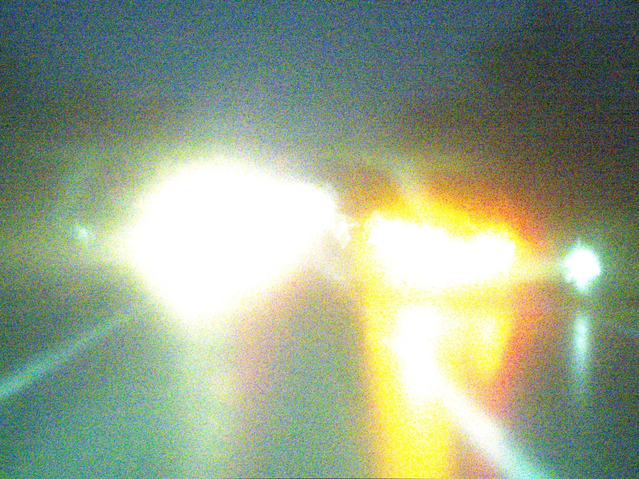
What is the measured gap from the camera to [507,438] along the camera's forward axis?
9588mm

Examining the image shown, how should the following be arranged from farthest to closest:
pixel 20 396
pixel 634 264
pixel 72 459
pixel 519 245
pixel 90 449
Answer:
pixel 634 264, pixel 519 245, pixel 20 396, pixel 90 449, pixel 72 459

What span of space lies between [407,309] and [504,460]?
16.1 meters

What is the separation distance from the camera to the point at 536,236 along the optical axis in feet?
81.6

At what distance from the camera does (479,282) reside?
24900mm

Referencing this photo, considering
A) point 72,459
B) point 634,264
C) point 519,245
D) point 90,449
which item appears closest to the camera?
point 72,459

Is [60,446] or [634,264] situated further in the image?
[634,264]

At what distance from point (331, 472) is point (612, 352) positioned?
1956cm

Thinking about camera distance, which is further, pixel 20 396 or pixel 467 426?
pixel 20 396

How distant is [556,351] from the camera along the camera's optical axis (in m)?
27.0

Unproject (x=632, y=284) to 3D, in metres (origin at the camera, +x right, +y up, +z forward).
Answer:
(6.10, -0.86, 26.73)

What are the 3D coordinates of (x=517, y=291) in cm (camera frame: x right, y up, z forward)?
(361, -93, 2493)

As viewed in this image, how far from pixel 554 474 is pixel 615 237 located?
19556 millimetres

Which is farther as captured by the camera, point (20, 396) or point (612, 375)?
point (612, 375)

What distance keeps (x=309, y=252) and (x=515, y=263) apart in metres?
23.9

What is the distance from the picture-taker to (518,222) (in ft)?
81.3

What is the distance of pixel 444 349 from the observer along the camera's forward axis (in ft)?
81.9

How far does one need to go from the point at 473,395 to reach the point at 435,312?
13.3 metres

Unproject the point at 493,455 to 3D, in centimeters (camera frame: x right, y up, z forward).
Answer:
(113, -138, 885)

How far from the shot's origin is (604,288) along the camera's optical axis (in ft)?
88.0

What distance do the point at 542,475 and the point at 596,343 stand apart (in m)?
19.2

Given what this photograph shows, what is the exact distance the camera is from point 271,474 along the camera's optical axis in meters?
8.28

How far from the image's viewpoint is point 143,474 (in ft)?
26.6
